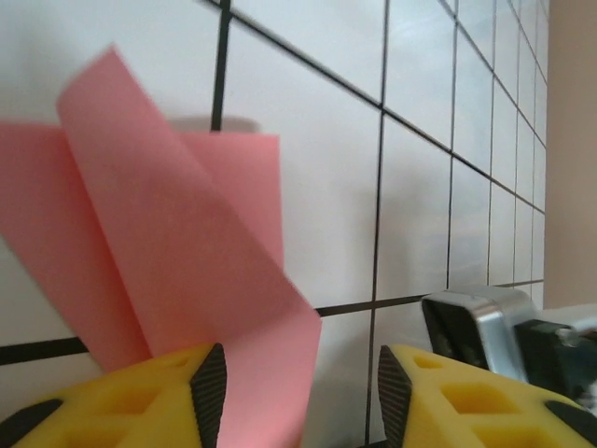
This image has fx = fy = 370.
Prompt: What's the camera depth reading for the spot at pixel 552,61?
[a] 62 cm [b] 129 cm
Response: a

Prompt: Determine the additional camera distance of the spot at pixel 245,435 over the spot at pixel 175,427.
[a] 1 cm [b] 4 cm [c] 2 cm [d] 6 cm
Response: d

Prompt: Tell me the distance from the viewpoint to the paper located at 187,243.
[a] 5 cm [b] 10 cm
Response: b

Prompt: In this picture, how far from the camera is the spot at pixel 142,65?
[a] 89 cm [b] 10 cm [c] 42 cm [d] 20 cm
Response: b

